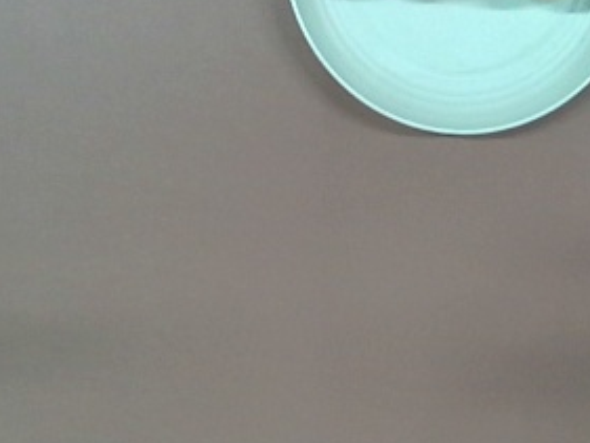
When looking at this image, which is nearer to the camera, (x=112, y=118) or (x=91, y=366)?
(x=112, y=118)

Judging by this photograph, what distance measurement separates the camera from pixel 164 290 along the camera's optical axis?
0.596 meters

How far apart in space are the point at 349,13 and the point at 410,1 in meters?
0.040

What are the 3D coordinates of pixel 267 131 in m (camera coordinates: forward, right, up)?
(0.561, -0.017, 0.061)

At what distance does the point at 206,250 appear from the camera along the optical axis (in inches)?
23.06

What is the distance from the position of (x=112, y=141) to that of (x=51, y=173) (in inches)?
1.95

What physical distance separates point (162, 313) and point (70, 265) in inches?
2.87

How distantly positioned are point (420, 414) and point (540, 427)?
9.0cm

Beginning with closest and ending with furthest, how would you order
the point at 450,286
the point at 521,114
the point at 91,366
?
the point at 521,114, the point at 450,286, the point at 91,366

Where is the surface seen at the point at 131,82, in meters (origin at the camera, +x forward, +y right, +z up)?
(0.566, -0.107, 0.092)

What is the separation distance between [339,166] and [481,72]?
11.5cm

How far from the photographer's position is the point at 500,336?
57.0 cm

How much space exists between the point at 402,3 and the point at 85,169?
24.4cm

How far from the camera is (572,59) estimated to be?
51.1 cm

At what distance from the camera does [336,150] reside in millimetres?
557

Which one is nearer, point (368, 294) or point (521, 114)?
point (521, 114)

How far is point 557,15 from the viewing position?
0.513 metres

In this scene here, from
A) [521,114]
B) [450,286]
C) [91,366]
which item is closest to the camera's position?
[521,114]

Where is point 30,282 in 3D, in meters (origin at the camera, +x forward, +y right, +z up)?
(0.609, -0.187, -0.044)

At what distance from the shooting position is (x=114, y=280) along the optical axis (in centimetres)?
60.0

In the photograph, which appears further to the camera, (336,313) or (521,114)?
(336,313)

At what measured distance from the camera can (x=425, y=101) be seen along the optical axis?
0.530 meters

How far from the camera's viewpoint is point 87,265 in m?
0.600
